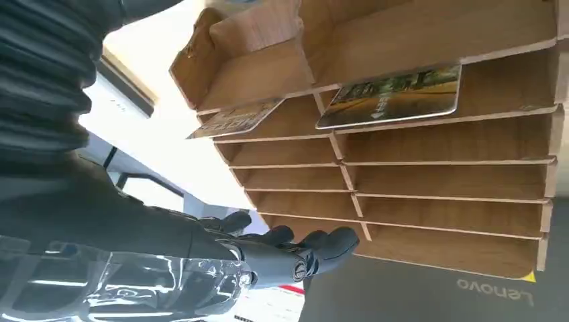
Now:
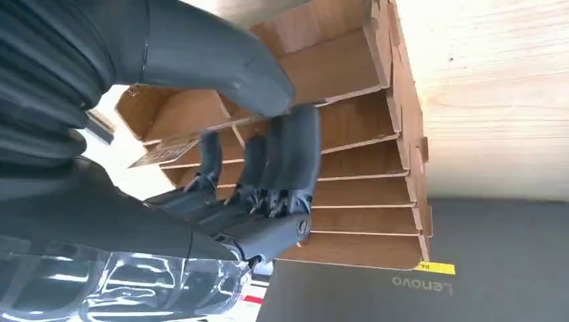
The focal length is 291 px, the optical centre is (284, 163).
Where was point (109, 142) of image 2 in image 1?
[149, 115]
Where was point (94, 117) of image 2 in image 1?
[134, 86]
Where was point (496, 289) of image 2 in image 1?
out of view
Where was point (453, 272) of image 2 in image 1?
[533, 280]
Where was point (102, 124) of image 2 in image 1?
[143, 94]
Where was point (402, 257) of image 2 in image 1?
[506, 262]
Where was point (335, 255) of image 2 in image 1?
[414, 254]
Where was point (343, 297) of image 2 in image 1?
[400, 297]
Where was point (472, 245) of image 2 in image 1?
[556, 251]
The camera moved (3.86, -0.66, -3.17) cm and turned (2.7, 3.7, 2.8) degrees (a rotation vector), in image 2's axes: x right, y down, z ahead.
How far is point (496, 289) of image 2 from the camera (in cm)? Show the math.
Same point in image 1: out of view, so can't triangulate
Estimated depth ≈ 28.6 cm
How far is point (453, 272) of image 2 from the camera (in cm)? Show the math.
Same point in image 1: (533, 280)
Lens distortion: small
With the camera's turn undone = (533, 280) rotated by (-2.7, -3.7, -2.8) degrees = (512, 278)
Shift in x = 512 − 453 = 59 px
Pixels from centre = 512 − 284 = 228 px
Depth = (focal length × move right − pixels from centre × move ahead) ÷ shift = (291 × 3.86 − 228 × (-3.17)) ÷ 59 = (1123.26 − (-722.76)) ÷ 59 = 1846.02 ÷ 59 = 31.3 cm
